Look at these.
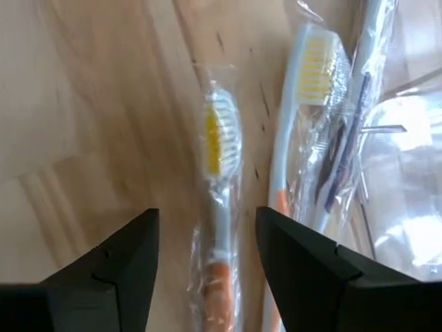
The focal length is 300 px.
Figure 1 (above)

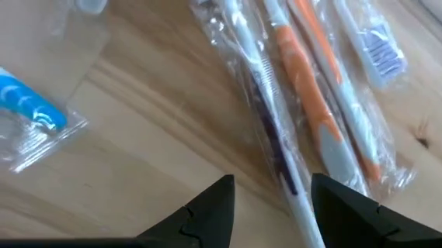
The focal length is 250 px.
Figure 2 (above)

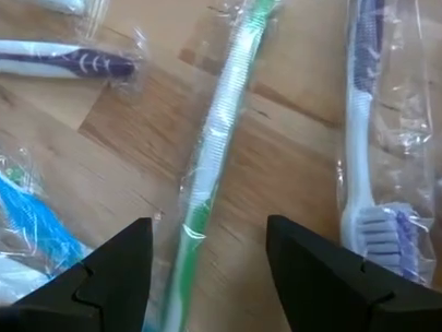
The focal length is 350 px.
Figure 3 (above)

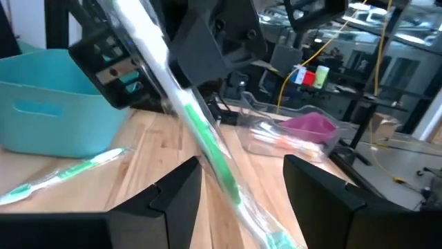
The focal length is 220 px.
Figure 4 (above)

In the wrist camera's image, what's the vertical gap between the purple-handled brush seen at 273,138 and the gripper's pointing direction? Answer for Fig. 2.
1.3 cm up
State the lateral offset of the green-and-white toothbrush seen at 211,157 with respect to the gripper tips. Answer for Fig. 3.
0.1 cm left
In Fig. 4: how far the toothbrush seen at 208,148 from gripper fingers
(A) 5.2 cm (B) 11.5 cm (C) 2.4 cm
(C)
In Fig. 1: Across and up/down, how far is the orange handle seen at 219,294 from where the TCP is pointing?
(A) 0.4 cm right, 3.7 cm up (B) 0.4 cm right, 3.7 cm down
(B)
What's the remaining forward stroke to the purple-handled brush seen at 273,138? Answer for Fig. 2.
2.0 cm
